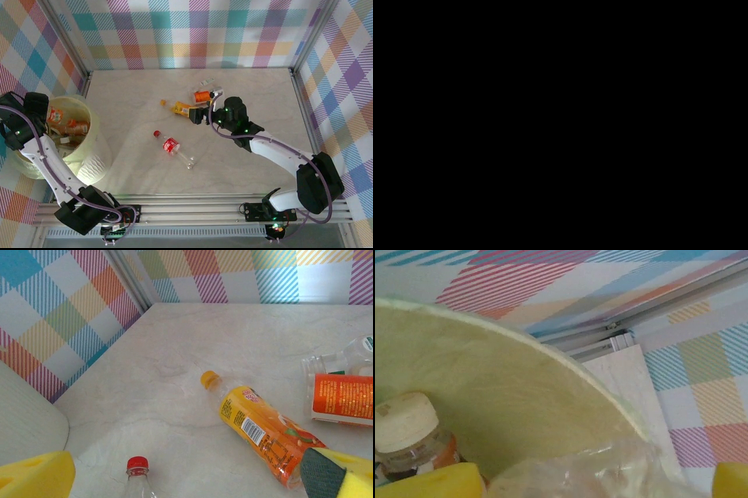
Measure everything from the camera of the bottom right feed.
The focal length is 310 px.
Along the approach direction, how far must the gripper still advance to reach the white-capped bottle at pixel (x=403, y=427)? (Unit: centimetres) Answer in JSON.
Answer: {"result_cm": 5.1}
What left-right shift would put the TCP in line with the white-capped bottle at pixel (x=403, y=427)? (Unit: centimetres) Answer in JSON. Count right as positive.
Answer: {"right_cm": -9.2}
